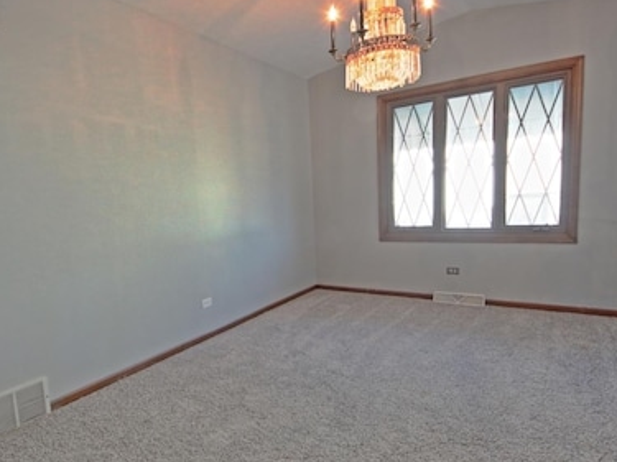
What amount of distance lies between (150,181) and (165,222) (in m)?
0.34

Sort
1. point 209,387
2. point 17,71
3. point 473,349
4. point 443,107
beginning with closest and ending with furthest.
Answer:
point 17,71 < point 209,387 < point 473,349 < point 443,107

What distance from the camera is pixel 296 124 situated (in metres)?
4.81

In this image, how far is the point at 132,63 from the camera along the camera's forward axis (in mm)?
2863

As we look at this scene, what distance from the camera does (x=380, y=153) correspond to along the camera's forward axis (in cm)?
475

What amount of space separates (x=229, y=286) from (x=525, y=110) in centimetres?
331

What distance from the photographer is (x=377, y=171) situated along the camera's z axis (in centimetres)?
477

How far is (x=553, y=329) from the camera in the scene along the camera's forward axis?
356cm

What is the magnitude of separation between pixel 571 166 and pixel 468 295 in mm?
1529

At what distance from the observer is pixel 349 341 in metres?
3.43

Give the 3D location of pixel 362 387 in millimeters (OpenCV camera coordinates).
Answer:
(337, 1004, 2625)

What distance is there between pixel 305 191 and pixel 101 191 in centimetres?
269

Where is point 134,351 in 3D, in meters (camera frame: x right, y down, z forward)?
(-1.29, 0.89, 2.91)

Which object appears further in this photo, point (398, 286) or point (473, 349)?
point (398, 286)

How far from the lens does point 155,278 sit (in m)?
3.06

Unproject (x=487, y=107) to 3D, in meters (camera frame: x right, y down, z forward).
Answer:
(1.78, -1.23, 4.27)

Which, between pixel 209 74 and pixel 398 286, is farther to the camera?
pixel 398 286

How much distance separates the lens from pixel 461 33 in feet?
13.9

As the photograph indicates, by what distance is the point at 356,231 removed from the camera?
497 centimetres

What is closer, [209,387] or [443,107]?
[209,387]

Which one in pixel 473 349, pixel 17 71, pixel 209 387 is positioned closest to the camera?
pixel 17 71

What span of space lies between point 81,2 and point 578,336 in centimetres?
434

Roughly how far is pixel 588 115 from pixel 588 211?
84 centimetres
